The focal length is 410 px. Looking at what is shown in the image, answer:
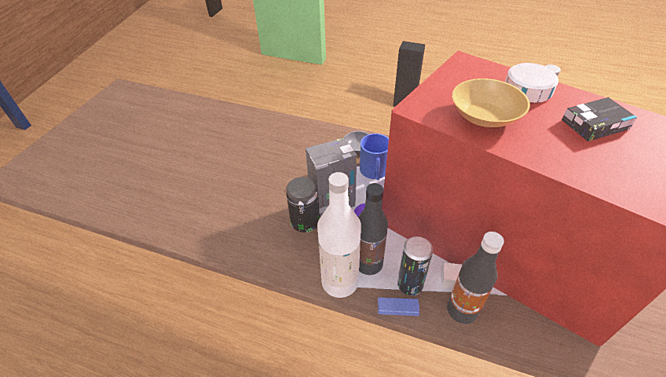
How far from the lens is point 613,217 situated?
0.576 metres

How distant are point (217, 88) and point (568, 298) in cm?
241.9

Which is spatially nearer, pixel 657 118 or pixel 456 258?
pixel 657 118

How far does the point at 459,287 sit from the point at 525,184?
213 millimetres

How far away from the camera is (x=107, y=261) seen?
176.4 centimetres

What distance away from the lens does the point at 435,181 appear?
0.754 meters

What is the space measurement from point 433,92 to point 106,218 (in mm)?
801

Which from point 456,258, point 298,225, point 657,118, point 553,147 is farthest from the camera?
point 298,225

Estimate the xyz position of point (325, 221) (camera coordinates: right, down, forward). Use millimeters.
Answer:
(-12, 55, 685)

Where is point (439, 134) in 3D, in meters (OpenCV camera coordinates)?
(0.177, -0.090, 0.683)

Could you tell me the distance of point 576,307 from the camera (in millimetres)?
723

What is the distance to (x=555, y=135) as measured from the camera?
0.666 m

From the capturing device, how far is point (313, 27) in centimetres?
266.0

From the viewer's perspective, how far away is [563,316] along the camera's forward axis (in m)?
0.755

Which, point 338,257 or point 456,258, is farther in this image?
point 456,258

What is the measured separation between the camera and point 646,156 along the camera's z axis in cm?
62.8

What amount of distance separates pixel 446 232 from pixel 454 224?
3.5cm

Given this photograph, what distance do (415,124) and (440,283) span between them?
1.129ft

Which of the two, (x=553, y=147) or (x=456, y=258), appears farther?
(x=456, y=258)

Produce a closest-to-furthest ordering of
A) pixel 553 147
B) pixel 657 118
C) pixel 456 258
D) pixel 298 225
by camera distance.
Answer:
1. pixel 553 147
2. pixel 657 118
3. pixel 456 258
4. pixel 298 225

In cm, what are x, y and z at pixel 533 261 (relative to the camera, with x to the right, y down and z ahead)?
(35.3, 12.8, 72.0)

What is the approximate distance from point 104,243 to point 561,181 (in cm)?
185.0

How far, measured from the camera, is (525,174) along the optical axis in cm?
62.5
